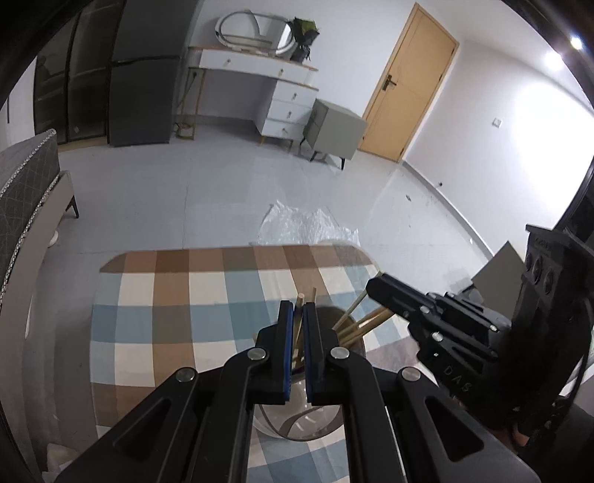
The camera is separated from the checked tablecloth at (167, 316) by 297 mm.
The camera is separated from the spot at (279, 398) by 64 mm.
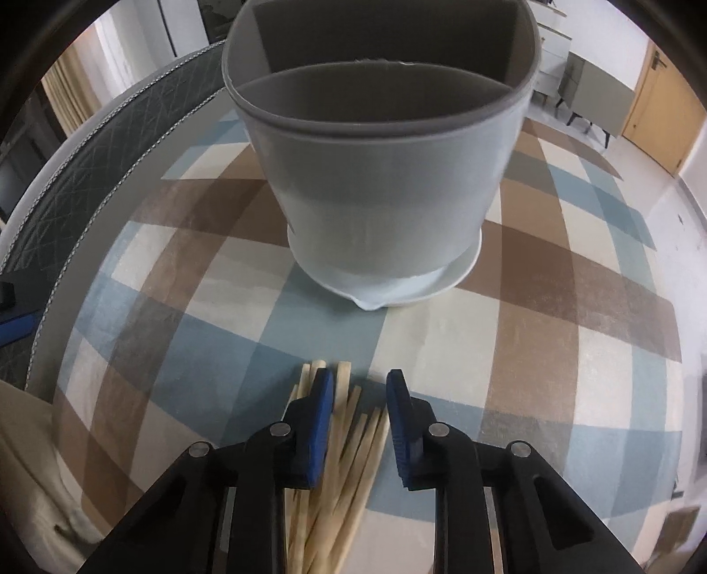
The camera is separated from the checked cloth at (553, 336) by 134 mm.
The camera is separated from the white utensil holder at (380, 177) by 66 mm.
